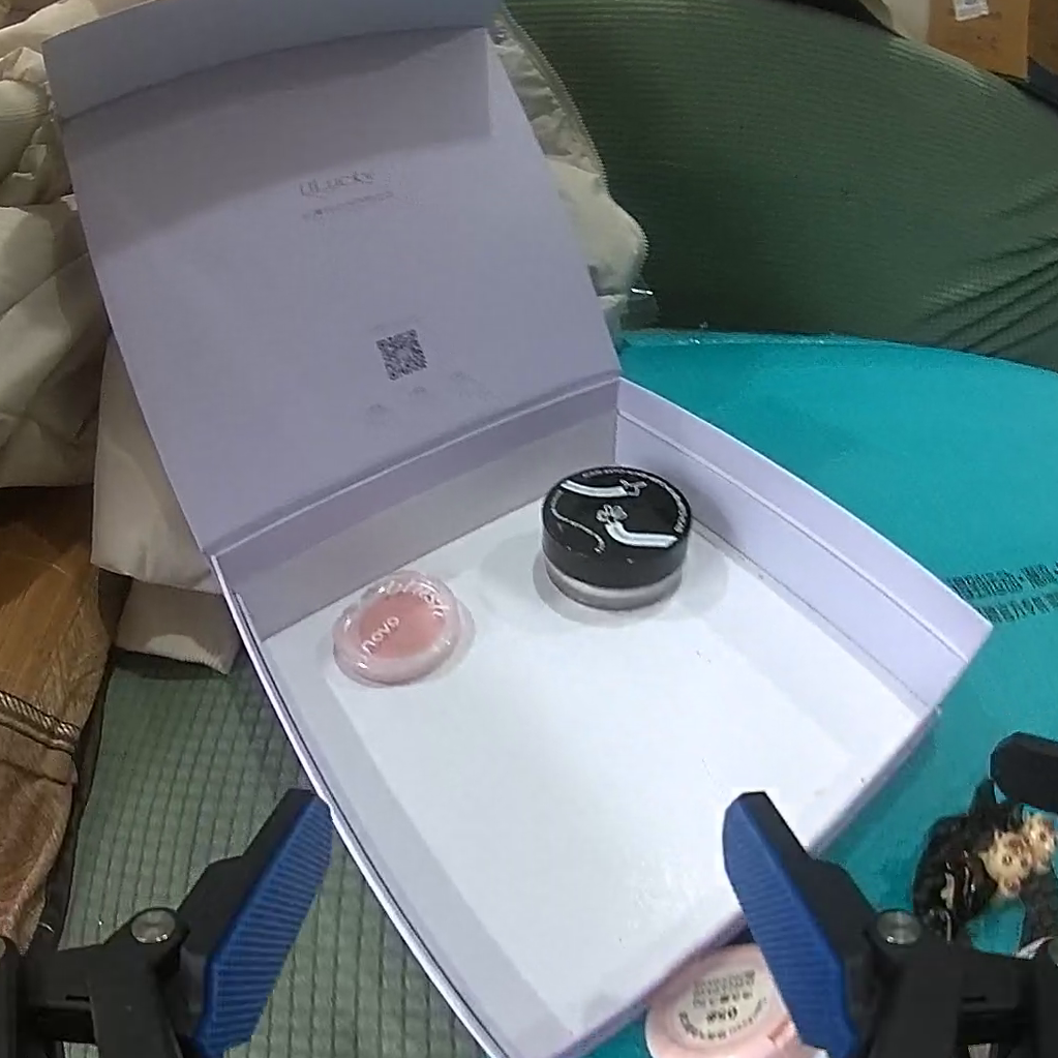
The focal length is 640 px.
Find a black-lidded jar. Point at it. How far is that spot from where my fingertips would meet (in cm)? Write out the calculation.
Where the fingertips would meet: pixel (528, 789), depth ~ 13.1 cm
Black-lidded jar: pixel (614, 526), depth ~ 26.8 cm
Ahead = object depth - fingertip depth = 26.8 - 13.1 = 13.7 cm
Right of the fingertips ~ 3.7 cm
Down from the fingertips ~ -7.6 cm
Distance = sqrt(ahead**2 + right**2 + down**2) = sqrt(13.7**2 + 3.7**2 + (-7.6)**2) = 16.1 cm
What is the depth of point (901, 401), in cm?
41.1
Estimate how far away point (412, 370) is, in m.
0.26
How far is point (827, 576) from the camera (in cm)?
25.6
